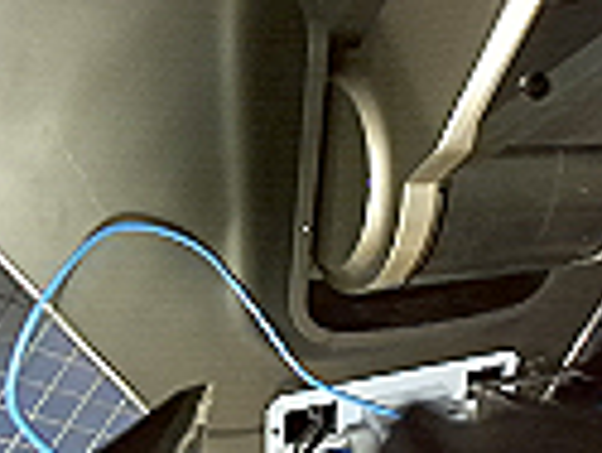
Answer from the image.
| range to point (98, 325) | 24.2 centimeters |
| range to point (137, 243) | 24.2 centimeters |
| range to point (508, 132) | 16.5 centimeters |
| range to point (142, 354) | 25.6 centimeters |
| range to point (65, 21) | 20.7 centimeters |
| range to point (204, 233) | 25.8 centimeters |
